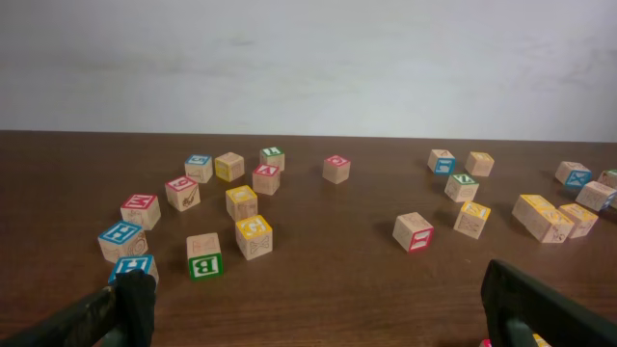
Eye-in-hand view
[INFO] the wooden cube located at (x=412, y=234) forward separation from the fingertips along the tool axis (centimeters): 21.1
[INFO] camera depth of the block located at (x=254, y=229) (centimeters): 33.0
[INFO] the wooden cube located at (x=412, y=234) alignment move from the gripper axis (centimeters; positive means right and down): (11.4, 14.0)
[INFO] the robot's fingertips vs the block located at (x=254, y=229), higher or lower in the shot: lower
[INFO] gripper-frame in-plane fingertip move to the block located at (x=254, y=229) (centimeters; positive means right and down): (-5.7, 12.6)
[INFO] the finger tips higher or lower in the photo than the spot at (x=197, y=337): higher
